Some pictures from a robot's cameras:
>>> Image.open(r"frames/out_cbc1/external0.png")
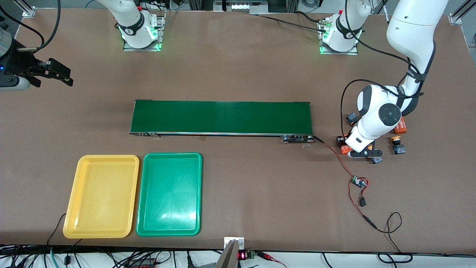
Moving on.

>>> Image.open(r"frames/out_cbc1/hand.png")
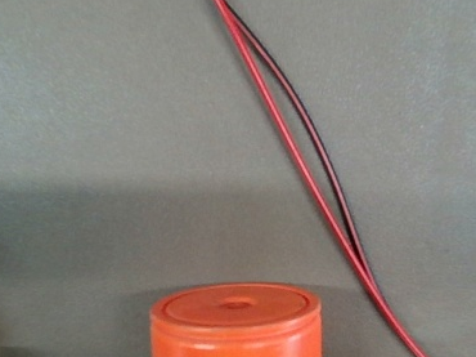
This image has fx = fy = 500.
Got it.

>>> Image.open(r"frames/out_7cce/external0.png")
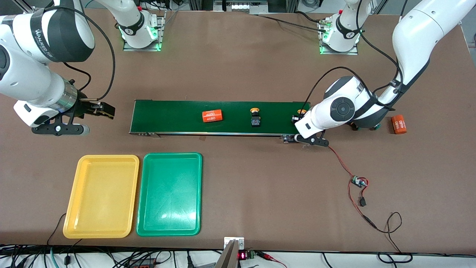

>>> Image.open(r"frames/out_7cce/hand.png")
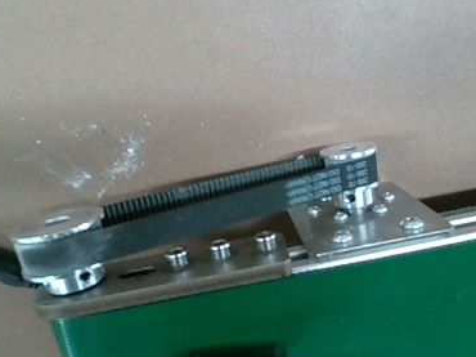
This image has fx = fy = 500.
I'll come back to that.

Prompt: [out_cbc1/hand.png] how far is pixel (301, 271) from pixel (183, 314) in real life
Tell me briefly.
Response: 1.7 inches

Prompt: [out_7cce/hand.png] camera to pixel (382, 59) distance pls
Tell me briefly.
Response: Depth: 8.3 inches.

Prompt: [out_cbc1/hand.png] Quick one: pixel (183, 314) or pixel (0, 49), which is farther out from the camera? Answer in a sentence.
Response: Pixel (0, 49) is more distant.

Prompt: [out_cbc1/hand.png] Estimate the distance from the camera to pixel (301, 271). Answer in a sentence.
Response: The camera is 6.1 inches from pixel (301, 271).

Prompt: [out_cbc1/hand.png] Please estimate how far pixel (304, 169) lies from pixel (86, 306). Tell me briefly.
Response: Approximately 3.2 inches.

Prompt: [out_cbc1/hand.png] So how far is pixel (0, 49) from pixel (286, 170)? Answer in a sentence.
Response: It comes to 3.7 inches.

